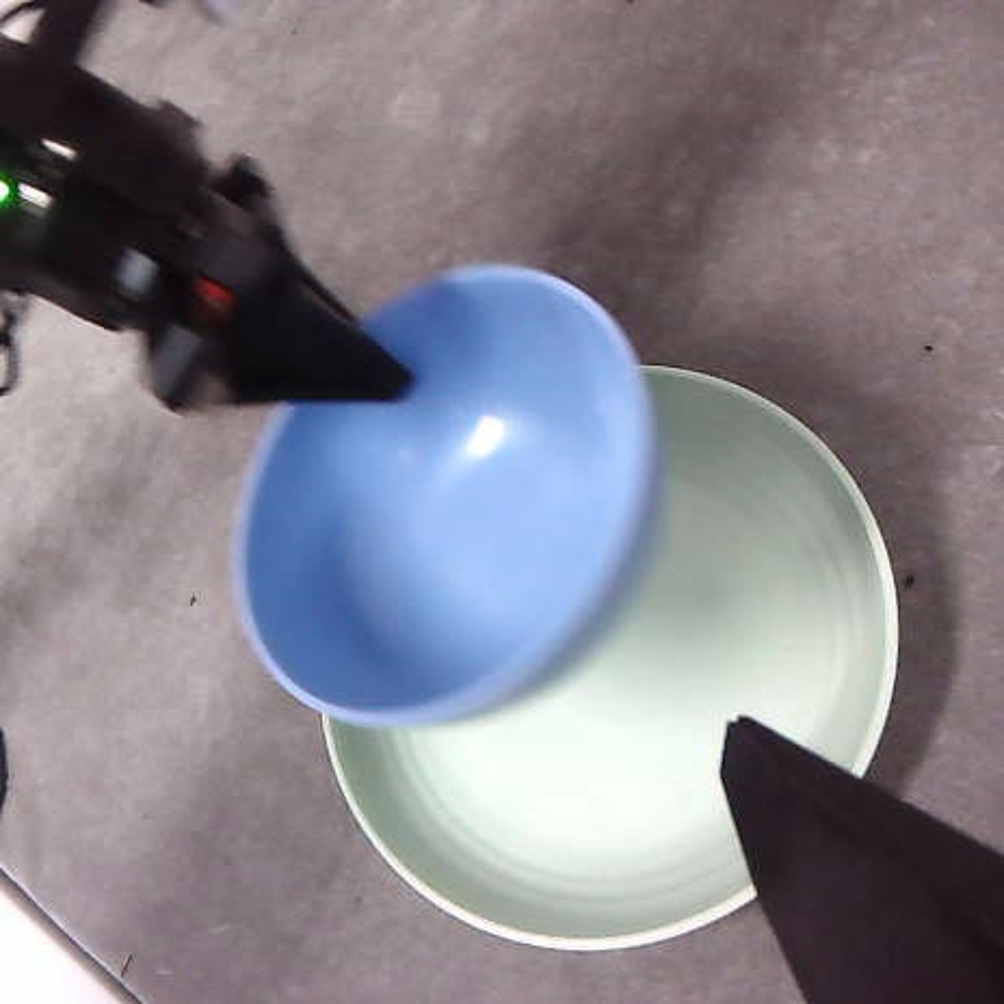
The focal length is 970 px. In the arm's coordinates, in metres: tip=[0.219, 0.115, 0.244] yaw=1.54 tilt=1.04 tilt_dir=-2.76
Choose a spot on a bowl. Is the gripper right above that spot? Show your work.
Bowl: pixel (444, 539)
Spot straight below the gripper: (794, 955)
Gap right in the image ~ -0.070 m
Gap up in the image ~ 0.126 m
Image right, in the arm's axes = (cos(yaw), sin(yaw)) = (cos(1.54), sin(1.54)) = (0.031, 1.000)
Image up, in the arm's axes = (-sin(yaw), cos(yaw)) = (-1.000, 0.031)
Move = gap right * image right + gap up * image up = -0.070 * (0.031, 1.000) + 0.126 * (-1.000, 0.031) = (-0.128, -0.066) m
Target = tip + move = (0.219, 0.115) + (-0.128, -0.066) = (0.091, 0.049) m
Distance to move = sqrt((-0.128)**2 + (-0.066)**2) = 0.144 m
Lined up (within 0.02 m)? 0.144 >= 0.02, so no
